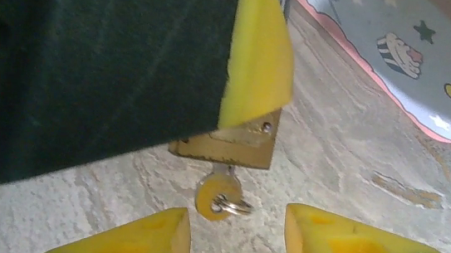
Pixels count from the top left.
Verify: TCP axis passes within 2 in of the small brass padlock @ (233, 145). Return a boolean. true
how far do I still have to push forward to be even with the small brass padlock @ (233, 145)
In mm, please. ~5 mm
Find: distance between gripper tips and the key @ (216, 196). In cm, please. ~1.0 cm
